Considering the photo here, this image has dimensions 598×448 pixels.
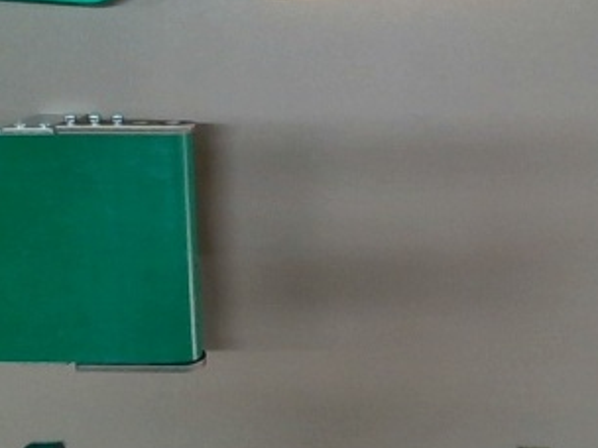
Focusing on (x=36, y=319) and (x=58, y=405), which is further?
(x=58, y=405)

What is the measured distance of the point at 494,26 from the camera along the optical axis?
491 millimetres

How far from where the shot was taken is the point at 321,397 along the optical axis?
0.577 meters

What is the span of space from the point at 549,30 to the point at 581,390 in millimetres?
266

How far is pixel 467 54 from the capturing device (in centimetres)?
49.8

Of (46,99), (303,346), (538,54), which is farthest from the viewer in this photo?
(303,346)

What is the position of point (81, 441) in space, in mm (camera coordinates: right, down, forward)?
(-166, 166, 601)

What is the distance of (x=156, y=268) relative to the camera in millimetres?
484

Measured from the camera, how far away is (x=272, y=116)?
0.519 meters

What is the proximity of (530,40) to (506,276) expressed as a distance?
16.6 centimetres

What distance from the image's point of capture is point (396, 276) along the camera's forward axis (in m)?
0.545

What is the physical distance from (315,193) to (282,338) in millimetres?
113

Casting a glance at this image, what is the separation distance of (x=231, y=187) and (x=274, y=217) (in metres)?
0.037

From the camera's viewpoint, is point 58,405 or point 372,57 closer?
point 372,57

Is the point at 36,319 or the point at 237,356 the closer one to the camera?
the point at 36,319

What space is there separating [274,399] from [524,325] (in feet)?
0.635

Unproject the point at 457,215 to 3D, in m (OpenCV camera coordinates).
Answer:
(0.111, -0.007, 0.530)

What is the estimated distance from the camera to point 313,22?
49.9 cm

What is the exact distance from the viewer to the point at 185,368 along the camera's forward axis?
19.91 inches

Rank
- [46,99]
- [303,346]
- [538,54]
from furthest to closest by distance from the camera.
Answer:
[303,346] → [46,99] → [538,54]

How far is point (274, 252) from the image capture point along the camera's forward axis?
547 mm

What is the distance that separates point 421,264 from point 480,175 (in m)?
0.076

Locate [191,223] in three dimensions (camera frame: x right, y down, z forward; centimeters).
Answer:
(-6.6, -0.1, 48.1)
